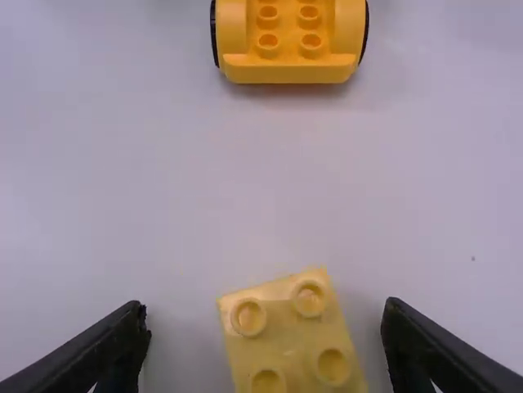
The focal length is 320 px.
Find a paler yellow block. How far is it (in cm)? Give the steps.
Position in the image: (289, 344)
Edges: (230, 361), (345, 329)
Size in the image = √((345 - 230)² + (361 - 329)²) = 119 px
Actual size ≈ 3.1 cm
Depth = focal length × actual size / size in the image = 320 × 3.1 / 119 = 8.3 cm
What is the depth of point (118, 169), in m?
0.12
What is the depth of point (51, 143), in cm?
13.1
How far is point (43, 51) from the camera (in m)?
0.15
